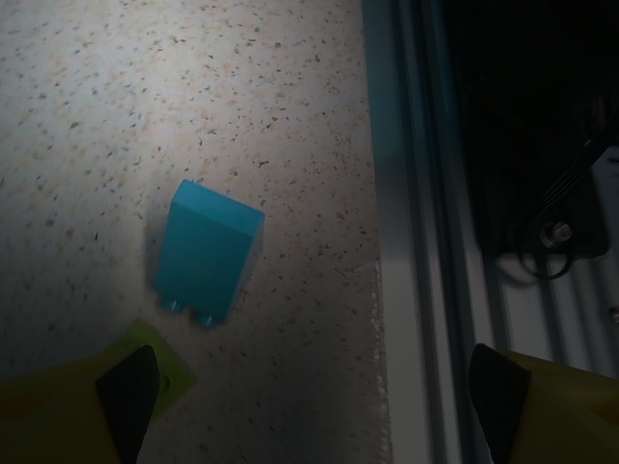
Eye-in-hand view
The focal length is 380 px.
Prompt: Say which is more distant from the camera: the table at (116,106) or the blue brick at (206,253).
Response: The table.

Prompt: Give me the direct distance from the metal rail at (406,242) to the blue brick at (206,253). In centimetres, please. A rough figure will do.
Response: Approximately 10 cm.

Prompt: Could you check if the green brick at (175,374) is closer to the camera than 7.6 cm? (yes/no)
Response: No.

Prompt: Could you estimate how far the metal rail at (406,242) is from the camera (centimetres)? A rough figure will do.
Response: Approximately 19 cm.

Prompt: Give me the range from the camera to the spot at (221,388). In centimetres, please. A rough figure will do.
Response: Approximately 16 cm.

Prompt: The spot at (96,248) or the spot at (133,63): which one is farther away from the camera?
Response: The spot at (133,63).

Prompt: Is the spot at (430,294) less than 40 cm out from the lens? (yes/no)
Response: Yes.

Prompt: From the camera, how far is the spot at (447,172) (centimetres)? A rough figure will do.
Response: Approximately 20 cm.

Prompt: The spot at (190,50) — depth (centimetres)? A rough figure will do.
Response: Approximately 21 cm.

